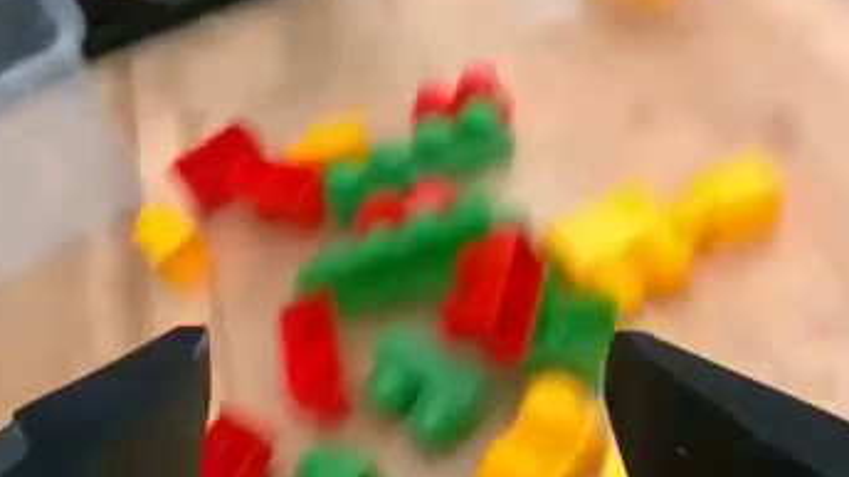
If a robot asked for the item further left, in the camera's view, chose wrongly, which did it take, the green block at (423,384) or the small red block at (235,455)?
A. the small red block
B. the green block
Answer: B.
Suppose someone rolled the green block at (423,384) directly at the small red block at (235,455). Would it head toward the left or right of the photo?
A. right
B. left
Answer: B.
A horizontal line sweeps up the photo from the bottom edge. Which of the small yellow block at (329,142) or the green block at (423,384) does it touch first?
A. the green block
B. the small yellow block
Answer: A.
